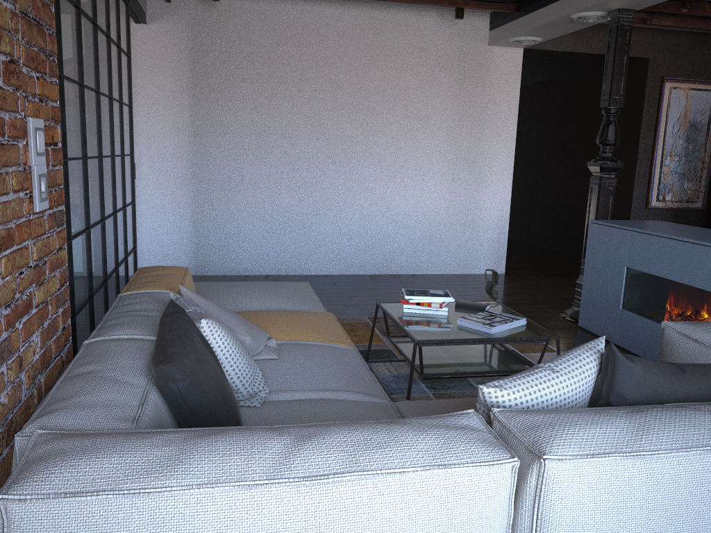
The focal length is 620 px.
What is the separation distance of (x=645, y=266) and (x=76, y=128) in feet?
11.5

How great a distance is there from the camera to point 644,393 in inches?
66.2

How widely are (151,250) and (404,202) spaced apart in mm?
2629

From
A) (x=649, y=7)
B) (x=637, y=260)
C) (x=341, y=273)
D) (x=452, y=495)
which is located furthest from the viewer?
(x=341, y=273)

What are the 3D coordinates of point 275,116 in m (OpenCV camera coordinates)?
(-0.79, -1.52, 6.08)

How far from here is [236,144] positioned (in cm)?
605

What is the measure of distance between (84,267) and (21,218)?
1.71m

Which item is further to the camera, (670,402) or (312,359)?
(312,359)

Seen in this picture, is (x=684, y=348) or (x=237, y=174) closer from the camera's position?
(x=684, y=348)

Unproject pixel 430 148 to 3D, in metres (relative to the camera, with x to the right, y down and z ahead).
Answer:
(0.79, -1.28, 6.46)

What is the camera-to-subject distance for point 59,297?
1.98 meters

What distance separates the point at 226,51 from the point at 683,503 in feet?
18.2

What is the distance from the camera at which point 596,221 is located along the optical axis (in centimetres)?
455

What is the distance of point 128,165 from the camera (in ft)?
15.7

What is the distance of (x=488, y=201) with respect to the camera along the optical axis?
6.71 meters

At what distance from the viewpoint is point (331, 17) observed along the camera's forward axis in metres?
6.01

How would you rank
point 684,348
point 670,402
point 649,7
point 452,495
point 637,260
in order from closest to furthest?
point 452,495 < point 670,402 < point 684,348 < point 637,260 < point 649,7

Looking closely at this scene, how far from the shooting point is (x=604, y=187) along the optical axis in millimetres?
4819

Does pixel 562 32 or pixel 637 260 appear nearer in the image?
pixel 637 260

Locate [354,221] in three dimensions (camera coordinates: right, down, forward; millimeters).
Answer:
(-11, -511, 6445)

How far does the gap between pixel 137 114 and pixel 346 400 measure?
4.55 m

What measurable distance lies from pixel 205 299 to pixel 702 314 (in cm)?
282

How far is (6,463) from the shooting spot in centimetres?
149
